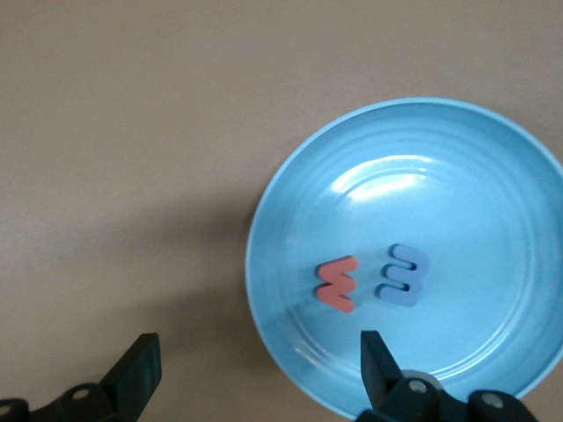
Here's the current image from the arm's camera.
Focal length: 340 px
In camera coordinates, the blue letter seen at (402, 275) has a depth of 21.1 cm.
The red letter seen at (336, 283) is at a depth of 21.3 cm.
Looking through the camera, the surface at (127, 68) is about 21.8 cm away.
The estimated distance from the surface at (127, 68) to the red letter seen at (336, 283) is 19.2 cm.
The surface at (434, 296) has a depth from the camera of 21.5 cm.
